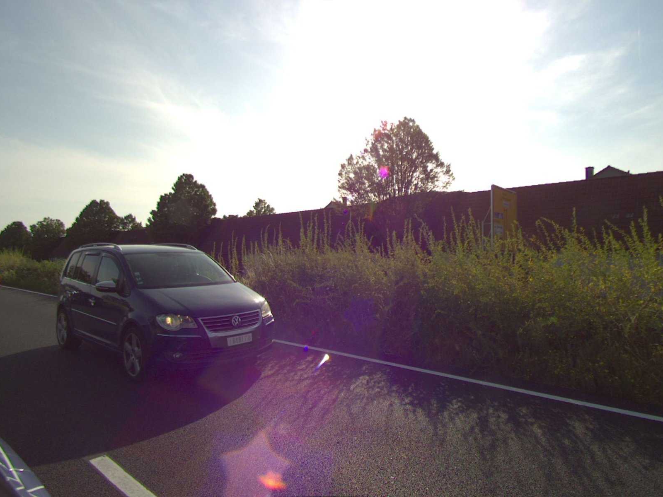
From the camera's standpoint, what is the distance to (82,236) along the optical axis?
66671 millimetres

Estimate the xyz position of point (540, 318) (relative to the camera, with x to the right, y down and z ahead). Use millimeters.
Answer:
(2813, 912, 5586)

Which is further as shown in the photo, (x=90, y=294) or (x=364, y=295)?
(x=364, y=295)

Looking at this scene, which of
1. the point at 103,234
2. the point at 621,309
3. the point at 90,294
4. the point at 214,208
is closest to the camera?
the point at 621,309

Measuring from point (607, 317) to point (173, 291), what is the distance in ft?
19.5

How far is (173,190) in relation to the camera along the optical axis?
48438 millimetres

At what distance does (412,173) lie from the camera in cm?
2670

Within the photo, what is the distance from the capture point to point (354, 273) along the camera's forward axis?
7850 mm

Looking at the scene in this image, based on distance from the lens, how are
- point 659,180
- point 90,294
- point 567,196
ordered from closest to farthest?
point 90,294 < point 659,180 < point 567,196

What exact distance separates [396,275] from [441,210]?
76.4 ft

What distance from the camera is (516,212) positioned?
19.3 m

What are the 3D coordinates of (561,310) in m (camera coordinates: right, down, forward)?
(2.79, 0.73, 5.03)

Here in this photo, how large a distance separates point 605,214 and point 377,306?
20.5 m

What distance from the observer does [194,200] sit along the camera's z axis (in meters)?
47.7

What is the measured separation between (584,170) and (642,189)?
57.6ft

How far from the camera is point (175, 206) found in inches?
1986

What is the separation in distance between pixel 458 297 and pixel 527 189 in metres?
23.3

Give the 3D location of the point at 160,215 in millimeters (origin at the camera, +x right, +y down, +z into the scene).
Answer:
(-19258, -3679, 46612)

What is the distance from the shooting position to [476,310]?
17.1 feet

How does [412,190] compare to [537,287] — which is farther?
[412,190]

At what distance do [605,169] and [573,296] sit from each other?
36685 mm

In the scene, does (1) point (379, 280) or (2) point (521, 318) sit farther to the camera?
(1) point (379, 280)

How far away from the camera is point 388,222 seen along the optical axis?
27763 millimetres
